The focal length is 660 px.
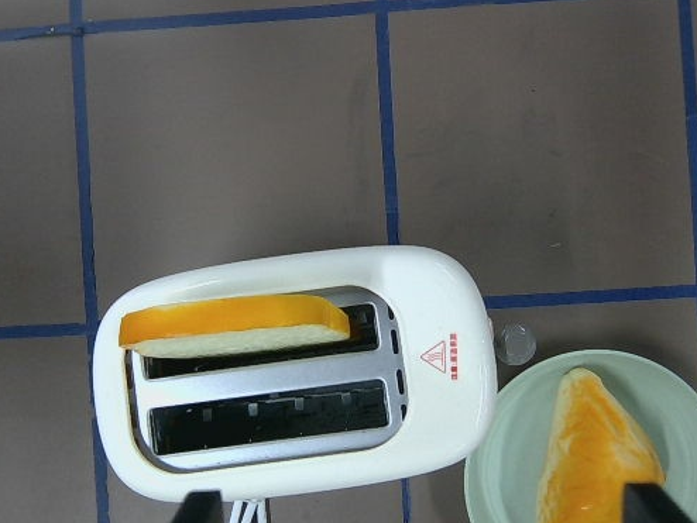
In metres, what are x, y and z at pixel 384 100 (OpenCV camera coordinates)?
(0.028, -0.127, 0.517)

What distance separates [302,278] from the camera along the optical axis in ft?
1.18

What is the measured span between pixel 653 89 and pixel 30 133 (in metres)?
0.49

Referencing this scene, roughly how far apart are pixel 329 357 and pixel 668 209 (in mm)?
312

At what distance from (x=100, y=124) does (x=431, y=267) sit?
0.32 metres

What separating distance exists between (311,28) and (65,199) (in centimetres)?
23.8

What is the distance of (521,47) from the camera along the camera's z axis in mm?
511

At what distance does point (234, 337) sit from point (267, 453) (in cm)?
8.7

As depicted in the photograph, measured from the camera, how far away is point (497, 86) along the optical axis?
51.2 cm

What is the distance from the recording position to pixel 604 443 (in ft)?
1.52

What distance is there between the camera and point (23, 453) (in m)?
0.54

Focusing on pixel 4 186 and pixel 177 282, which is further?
pixel 4 186

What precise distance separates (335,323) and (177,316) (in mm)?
77

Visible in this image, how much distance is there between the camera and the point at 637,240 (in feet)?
1.66

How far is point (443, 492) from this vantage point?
0.52m

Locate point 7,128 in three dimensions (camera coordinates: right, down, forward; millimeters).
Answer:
(-273, -106, 534)

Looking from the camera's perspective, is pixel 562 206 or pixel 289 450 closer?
pixel 289 450

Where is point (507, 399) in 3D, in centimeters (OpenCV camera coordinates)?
(12.1, 10.6, 49.7)

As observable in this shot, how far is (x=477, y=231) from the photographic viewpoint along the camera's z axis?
0.51m

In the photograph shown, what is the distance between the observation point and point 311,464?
13.88 inches

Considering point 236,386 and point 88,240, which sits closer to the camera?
point 236,386
